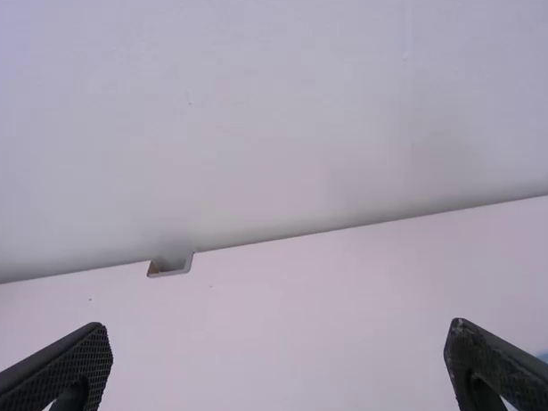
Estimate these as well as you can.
Which is closest to the camera between the spot at [248, 393] and the spot at [47, 253]?
[A] the spot at [248, 393] [B] the spot at [47, 253]
[A] the spot at [248, 393]
Which is closest to the camera between the spot at [23, 77] and the spot at [134, 291]?
[A] the spot at [23, 77] [B] the spot at [134, 291]
[A] the spot at [23, 77]
Which is closest to the camera between the spot at [23, 110] and the spot at [38, 359]?
[A] the spot at [38, 359] [B] the spot at [23, 110]
[A] the spot at [38, 359]
Tell me the distance from the camera to the spot at [232, 135].
[A] 6.2in [B] 23.0in [C] 14.8in [D] 9.5in
[C] 14.8in
